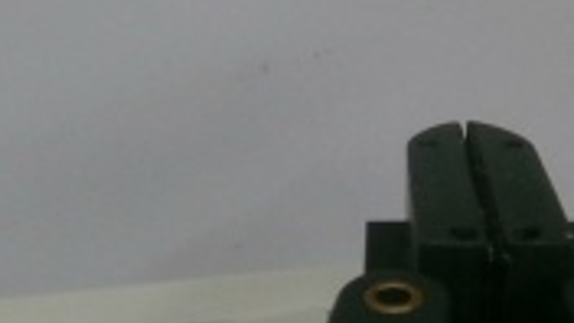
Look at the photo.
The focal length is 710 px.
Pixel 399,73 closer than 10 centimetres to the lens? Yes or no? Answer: no
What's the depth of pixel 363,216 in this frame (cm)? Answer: Maybe 15 centimetres.
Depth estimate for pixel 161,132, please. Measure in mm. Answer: 170 millimetres or so.
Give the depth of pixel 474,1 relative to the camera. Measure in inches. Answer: 8 inches.
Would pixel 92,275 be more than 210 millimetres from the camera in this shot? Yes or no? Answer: no
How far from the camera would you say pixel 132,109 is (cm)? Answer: About 18 centimetres.
